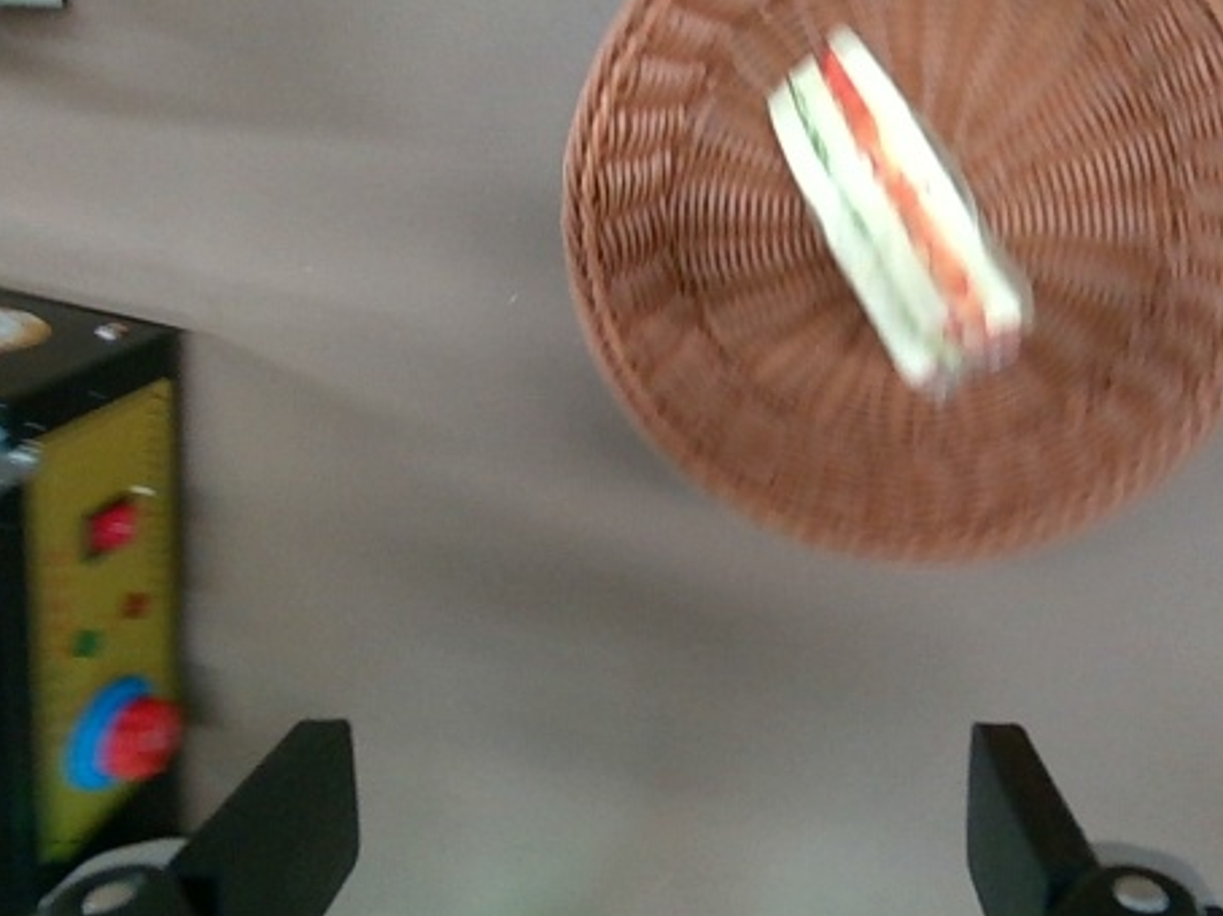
- Order the sandwich and the basket by distance to the camera: which is closest? Return JSON.
- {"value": "sandwich"}
- Measure the width of the sandwich from the image. Use mm. Return JSON.
- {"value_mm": 51}
